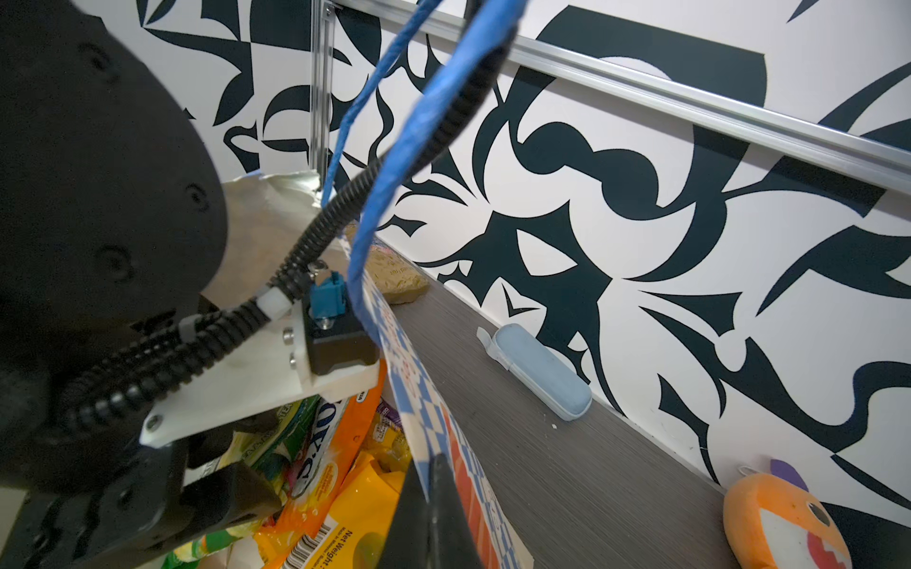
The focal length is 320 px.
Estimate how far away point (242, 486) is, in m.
0.145
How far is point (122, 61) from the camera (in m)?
0.067
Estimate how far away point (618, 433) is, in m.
0.497
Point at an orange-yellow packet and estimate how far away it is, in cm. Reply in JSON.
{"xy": [311, 499], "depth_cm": 20.9}
